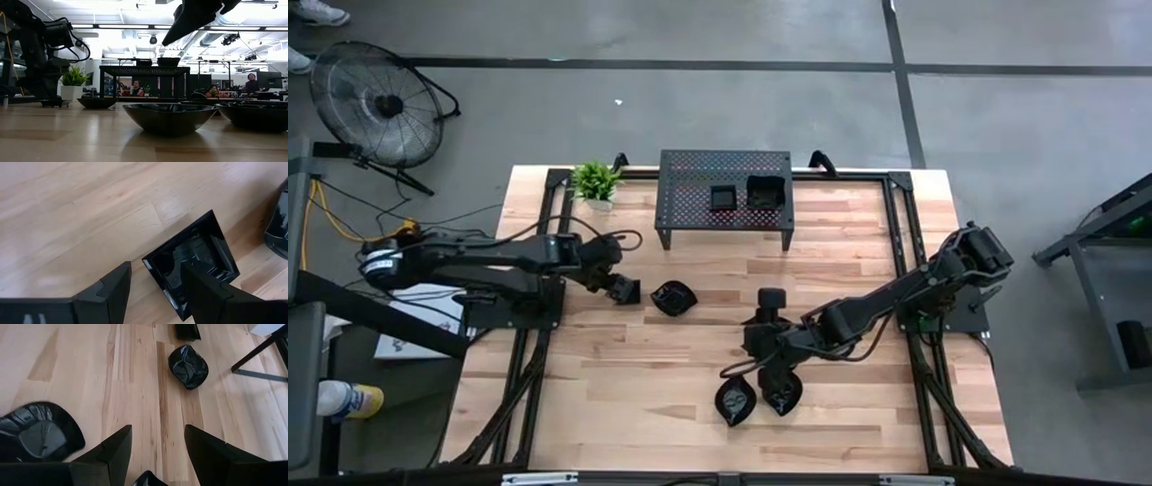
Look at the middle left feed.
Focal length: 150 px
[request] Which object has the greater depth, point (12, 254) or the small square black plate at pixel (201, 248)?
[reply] the small square black plate at pixel (201, 248)
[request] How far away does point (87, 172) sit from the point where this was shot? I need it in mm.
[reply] 90 millimeters
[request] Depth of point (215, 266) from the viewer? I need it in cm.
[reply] 12.2 centimeters
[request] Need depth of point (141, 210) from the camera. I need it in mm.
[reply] 103 millimeters
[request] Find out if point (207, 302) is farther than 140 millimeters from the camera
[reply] no
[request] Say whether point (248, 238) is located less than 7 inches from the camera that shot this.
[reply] yes
